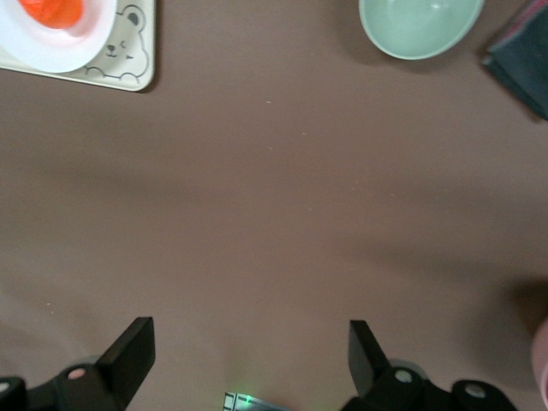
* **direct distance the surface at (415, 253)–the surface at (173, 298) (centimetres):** 42
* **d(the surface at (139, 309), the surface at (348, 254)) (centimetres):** 41
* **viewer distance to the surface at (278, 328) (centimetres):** 58
